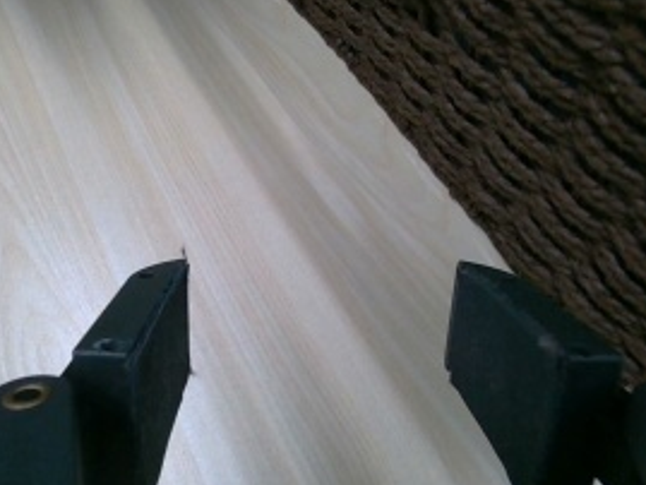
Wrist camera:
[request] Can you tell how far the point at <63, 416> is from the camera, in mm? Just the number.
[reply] 59
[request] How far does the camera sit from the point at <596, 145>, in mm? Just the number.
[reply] 147
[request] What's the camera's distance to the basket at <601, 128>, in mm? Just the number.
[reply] 146
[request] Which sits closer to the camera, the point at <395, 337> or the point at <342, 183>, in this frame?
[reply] point at <395, 337>
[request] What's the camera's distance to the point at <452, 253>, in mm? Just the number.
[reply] 213
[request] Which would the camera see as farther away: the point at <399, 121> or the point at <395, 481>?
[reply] point at <399, 121>
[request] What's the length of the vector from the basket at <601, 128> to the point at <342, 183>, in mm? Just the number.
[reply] 106
